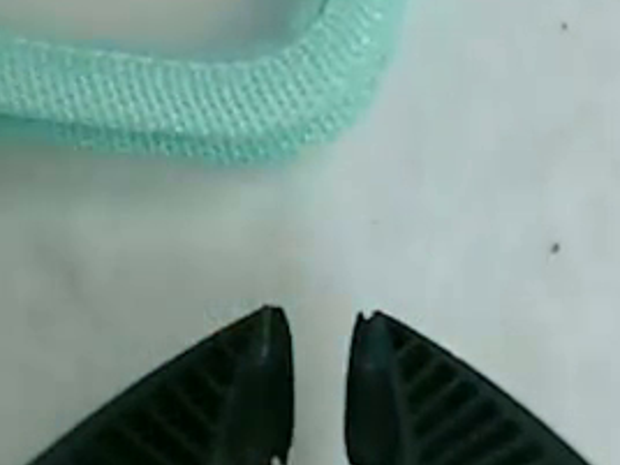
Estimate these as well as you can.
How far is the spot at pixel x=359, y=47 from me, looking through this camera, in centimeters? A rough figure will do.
about 16 cm
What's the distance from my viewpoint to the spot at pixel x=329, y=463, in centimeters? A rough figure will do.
about 17 cm
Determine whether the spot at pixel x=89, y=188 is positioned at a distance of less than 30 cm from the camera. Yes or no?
yes
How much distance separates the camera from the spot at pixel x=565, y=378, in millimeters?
about 170 mm
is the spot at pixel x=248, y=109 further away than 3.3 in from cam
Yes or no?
yes
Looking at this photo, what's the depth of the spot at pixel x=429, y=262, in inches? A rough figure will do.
about 7 in
